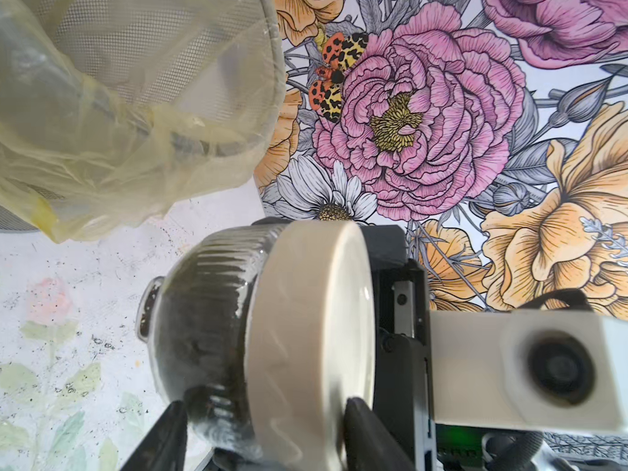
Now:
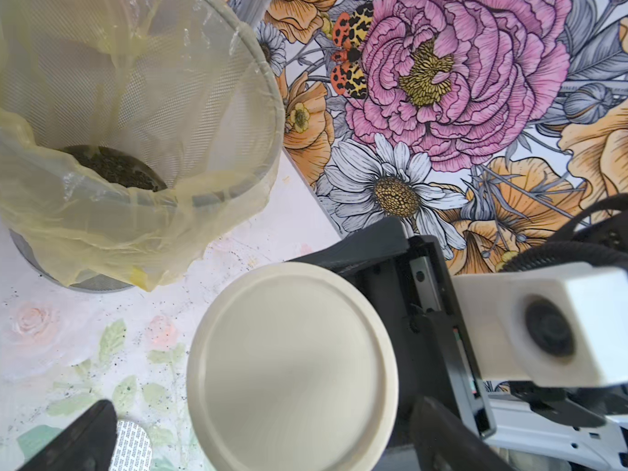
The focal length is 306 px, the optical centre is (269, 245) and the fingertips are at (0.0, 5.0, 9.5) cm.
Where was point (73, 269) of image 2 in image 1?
out of view
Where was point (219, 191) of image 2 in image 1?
[205, 141]
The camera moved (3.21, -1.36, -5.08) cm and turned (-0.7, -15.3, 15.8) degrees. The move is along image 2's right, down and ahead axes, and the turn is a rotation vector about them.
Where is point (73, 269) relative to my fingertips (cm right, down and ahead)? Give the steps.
In image 1: out of view, so can't triangulate
Depth ≈ 22.7 cm
Right of the camera = (x − centre x) × depth / focal length = (73 − 269) × 22.7 / 306 = -14.5 cm
Down from the camera = (y − centre y) × depth / focal length = (269 − 245) × 22.7 / 306 = 1.8 cm
From the fingertips = (right, down, depth) − fingertips = (-14.5, 1.8, 22.7) − (0.0, 5.0, 9.5) = (-14.5, -3.2, 13.2) cm
Would the fingertips close on that exact spot? no
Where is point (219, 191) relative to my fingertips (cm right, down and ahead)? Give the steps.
In image 1: (205, 141)
Lens distortion: small
With the camera's turn undone = (205, 141) rotated by (0.7, 15.3, -15.8) degrees = (261, 150)
Shift in x = 261 − 219 = 42 px
Pixels from centre = 261 − 269 = -8 px
Depth = (focal length × move right − pixels from centre × move ahead) / shift = (306 × 3.21 − (-8) × (-5.08)) / 42 = (982.26 − 40.64) / 42 = 941.62 / 42 = 22.4 cm
Right of the camera ≈ -3.6 cm
Down from the camera ≈ -3.7 cm
From the fingertips = (right, down, depth) − fingertips = (-3.6, -3.7, 22.4) − (0.0, 5.0, 9.5) = (-3.6, -8.7, 12.9) cm
Would the fingertips close on that exact spot? no
